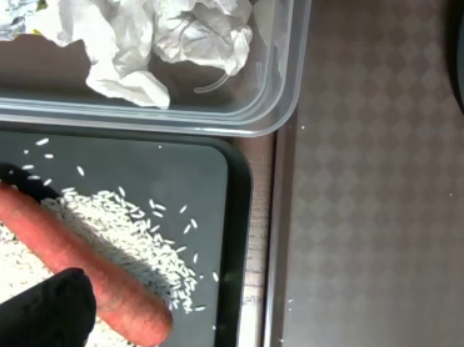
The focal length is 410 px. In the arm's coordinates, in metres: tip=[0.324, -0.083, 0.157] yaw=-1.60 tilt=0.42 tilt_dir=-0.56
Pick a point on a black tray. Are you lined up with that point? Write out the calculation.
Black tray: at (219, 189)
Where the gripper would land: (221, 174)
Error right in the image ≈ -0.002 m
Error up in the image ≈ -0.010 m
Image right, in the arm's axes = (cos(yaw), sin(yaw)) = (cos(-1.60), sin(-1.60)) = (-0.029, -1.000)
Image up, in the arm's axes = (-sin(yaw), cos(yaw)) = (1.000, -0.029)
Move = error right × image right + error up × image up = -0.002 × (-0.029, -1.000) + (-0.010) × (1.000, -0.029) = (-0.010, 0.002) m
Goal = tip + move = (0.324, -0.083) + (-0.010, 0.002) = (0.314, -0.081) m
Length of the move = √((-0.010)² + 0.002²) = 0.010 m
Lined up (within 0.02 m)? 0.010 < 0.02, so yes
